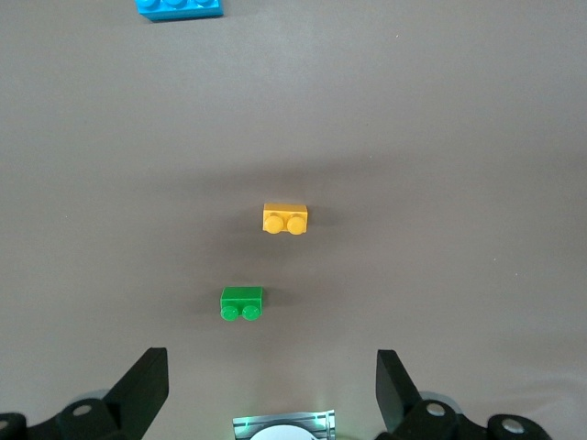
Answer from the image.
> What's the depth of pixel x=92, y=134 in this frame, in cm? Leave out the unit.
48.9
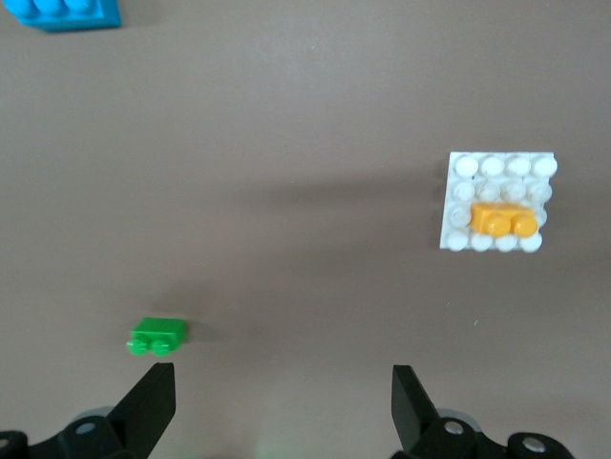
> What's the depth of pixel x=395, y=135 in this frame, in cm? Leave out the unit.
46.0
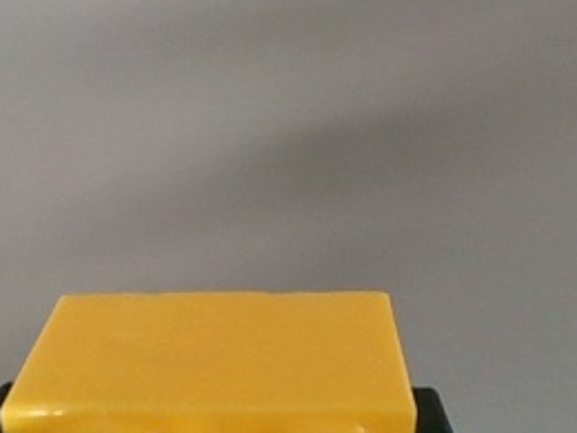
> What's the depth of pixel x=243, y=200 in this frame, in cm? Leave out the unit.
38.7
